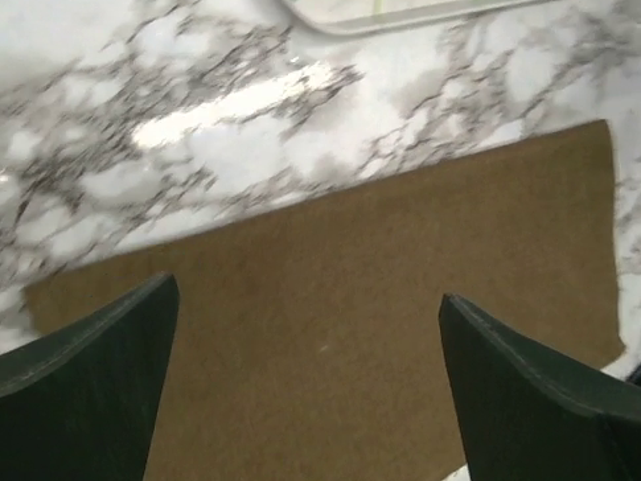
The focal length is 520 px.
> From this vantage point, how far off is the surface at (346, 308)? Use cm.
34.2 cm
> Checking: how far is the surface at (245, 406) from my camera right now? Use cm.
30.9 cm
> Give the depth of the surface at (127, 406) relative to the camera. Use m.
0.118 m
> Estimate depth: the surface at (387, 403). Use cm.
36.5 cm
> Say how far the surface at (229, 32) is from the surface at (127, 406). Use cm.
23.3 cm
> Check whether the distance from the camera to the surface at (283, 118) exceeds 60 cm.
nope
